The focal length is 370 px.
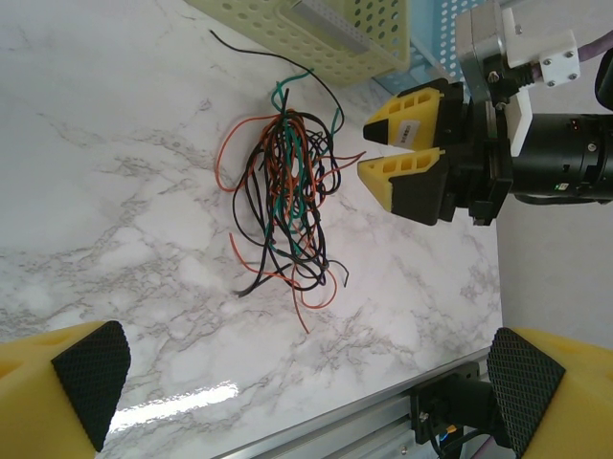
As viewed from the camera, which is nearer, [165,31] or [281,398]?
[165,31]

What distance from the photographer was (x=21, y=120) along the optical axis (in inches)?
8.45

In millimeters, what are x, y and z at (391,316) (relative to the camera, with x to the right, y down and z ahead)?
(106, 108, 457)

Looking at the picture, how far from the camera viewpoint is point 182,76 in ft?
0.945

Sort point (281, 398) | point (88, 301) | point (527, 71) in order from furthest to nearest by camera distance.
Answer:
point (281, 398), point (88, 301), point (527, 71)

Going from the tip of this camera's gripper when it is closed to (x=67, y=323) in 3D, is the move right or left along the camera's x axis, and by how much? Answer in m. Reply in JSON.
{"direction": "left", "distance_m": 0.144}

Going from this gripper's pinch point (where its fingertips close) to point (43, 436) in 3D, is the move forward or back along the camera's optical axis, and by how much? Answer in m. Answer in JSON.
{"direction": "back", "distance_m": 0.026}

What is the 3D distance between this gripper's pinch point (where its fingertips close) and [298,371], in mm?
271

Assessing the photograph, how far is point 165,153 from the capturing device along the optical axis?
0.274 meters

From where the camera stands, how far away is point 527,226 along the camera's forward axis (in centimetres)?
75.9

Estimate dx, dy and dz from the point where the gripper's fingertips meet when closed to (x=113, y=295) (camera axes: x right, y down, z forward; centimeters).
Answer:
(-12.6, 1.3, 14.6)

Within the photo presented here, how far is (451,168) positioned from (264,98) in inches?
7.46

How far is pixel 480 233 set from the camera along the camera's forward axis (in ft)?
2.210

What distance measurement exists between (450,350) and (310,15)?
0.492 meters

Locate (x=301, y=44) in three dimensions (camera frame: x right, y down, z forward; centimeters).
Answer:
(-0.3, -16.7, 33.5)

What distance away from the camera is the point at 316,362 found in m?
0.363

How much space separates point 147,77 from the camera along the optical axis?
269 millimetres

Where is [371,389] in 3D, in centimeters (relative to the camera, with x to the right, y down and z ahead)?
(7.5, 18.1, 41.8)

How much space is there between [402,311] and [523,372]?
0.407m

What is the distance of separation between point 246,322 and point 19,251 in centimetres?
16.6

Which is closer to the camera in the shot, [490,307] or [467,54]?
[467,54]

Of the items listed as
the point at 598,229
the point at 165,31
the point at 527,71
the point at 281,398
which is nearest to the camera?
the point at 527,71

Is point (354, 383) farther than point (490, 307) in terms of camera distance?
No

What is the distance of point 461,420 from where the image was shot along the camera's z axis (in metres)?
0.484

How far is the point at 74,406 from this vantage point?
0.077 metres

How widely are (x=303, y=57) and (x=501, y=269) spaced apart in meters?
0.650

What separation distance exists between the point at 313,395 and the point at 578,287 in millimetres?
606
